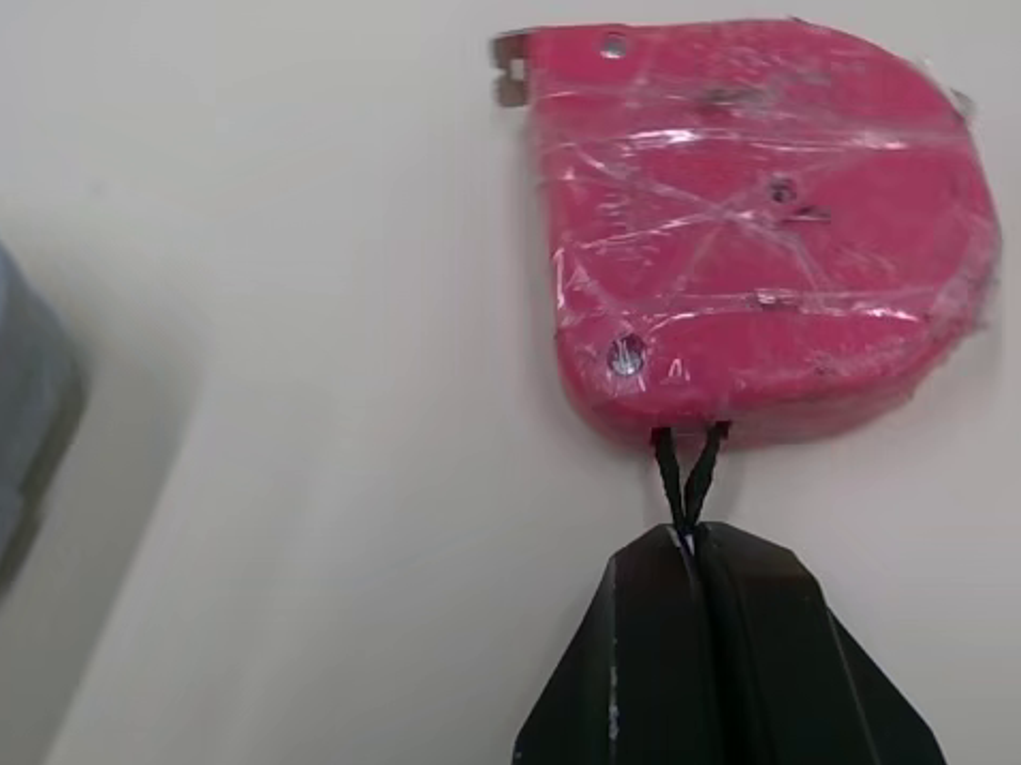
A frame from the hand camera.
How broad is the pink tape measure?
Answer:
Approximately 5.7 cm
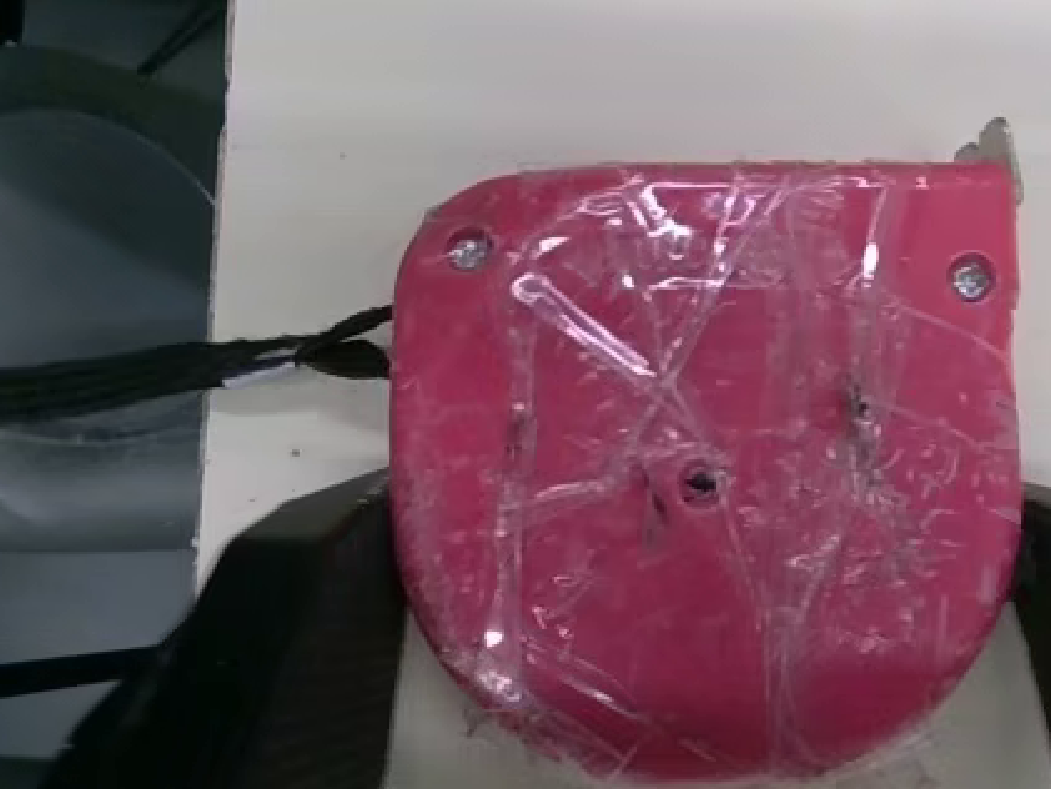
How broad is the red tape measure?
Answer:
Approximately 5.5 cm
